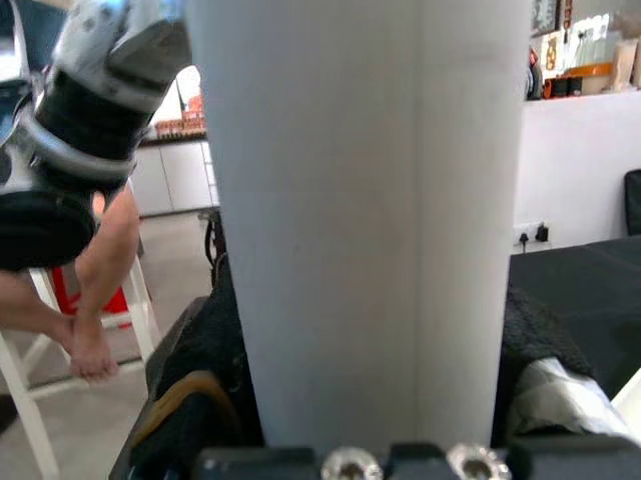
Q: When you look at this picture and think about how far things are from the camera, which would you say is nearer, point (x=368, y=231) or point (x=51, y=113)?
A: point (x=368, y=231)
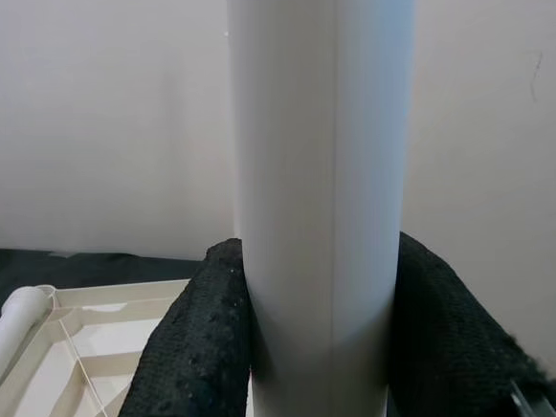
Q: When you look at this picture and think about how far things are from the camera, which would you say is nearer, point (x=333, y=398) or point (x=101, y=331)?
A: point (x=333, y=398)
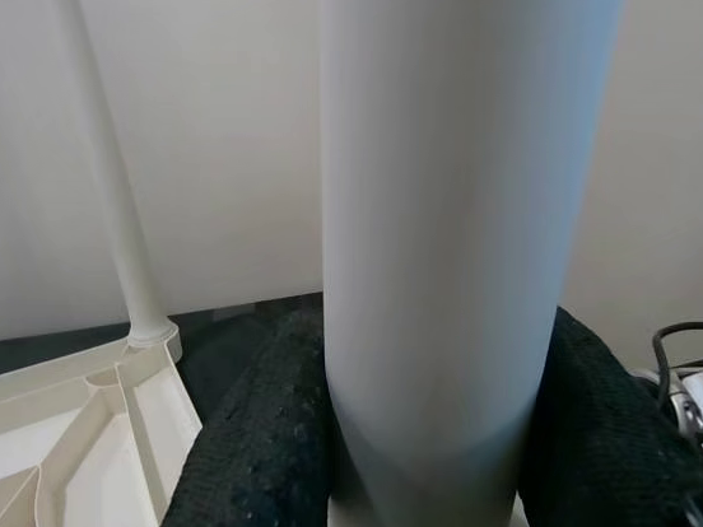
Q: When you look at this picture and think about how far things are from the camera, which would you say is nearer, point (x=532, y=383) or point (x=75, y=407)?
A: point (x=532, y=383)
